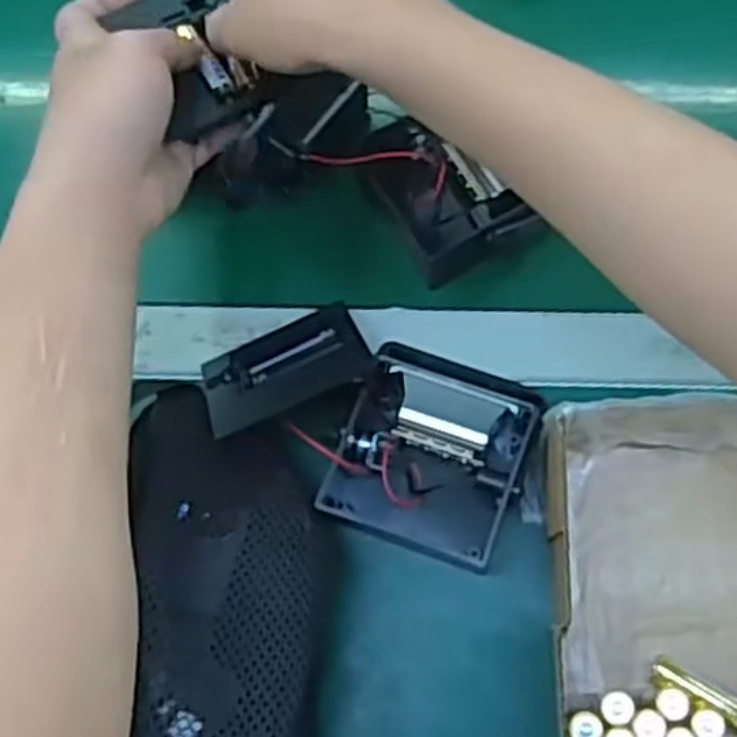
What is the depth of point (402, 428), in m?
0.439
